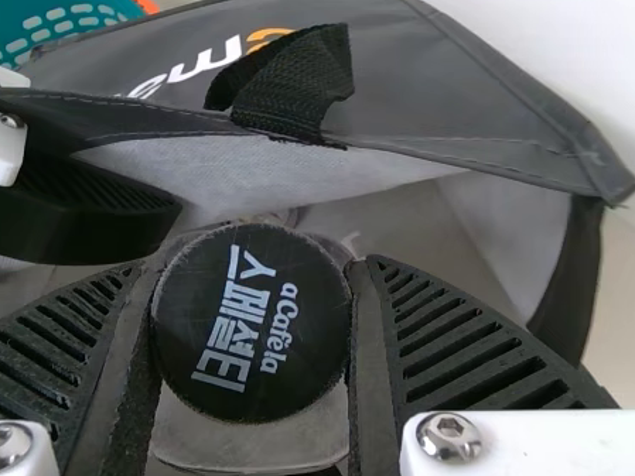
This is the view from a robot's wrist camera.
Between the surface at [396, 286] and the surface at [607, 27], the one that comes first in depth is the surface at [396, 286].
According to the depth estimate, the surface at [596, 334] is 391 mm from the camera.
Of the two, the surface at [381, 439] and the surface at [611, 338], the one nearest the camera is the surface at [381, 439].
